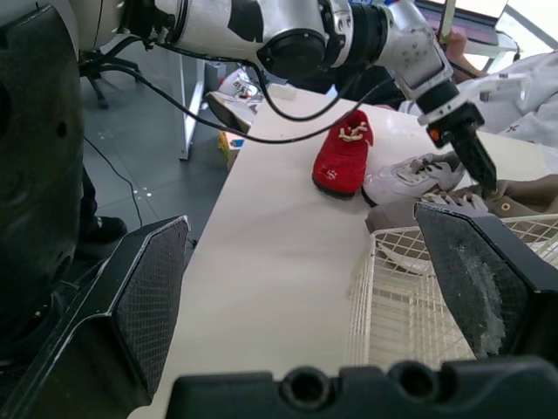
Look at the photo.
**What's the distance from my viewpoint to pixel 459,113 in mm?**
The picture puts pixel 459,113 at a depth of 391 millimeters.

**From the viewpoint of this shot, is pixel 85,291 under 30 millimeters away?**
no

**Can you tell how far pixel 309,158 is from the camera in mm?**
Pixel 309,158 appears at a camera distance of 544 millimeters.

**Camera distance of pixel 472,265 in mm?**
In camera coordinates, pixel 472,265 has a depth of 75 millimeters.

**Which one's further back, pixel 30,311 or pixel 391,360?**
Comparing how far pixel 30,311 and pixel 391,360 are from the camera, the farther is pixel 391,360.

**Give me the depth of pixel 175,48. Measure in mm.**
The picture puts pixel 175,48 at a depth of 308 millimeters.

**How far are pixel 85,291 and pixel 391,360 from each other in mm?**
As the crow flies, pixel 85,291 to pixel 391,360 is 347 millimeters.

